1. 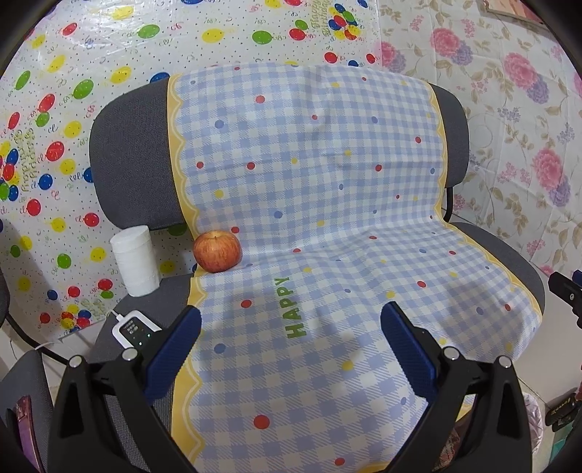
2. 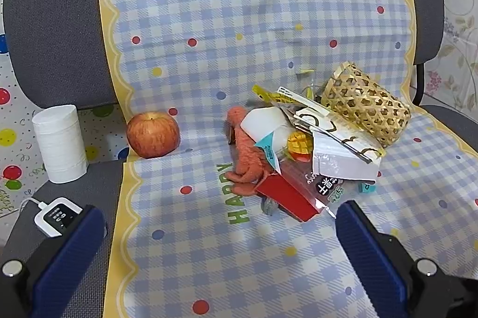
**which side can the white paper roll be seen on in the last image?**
left

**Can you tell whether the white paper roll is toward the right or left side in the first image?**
left

